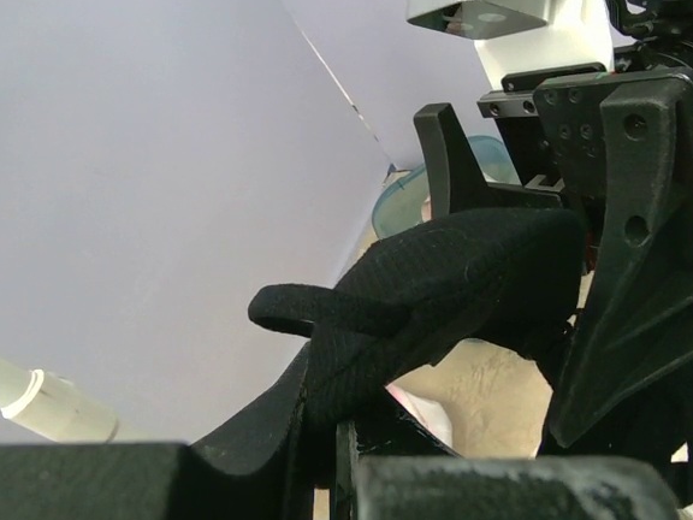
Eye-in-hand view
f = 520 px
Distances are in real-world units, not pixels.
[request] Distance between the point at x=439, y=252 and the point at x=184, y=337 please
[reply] around 71.7 centimeters
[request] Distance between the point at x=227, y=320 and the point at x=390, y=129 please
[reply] around 50.4 centimeters
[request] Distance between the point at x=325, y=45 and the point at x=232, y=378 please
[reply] around 60.3 centimeters
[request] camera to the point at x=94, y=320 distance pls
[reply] around 68.3 centimeters
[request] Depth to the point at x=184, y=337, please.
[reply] around 77.5 centimeters
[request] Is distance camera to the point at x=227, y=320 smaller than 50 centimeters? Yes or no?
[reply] no
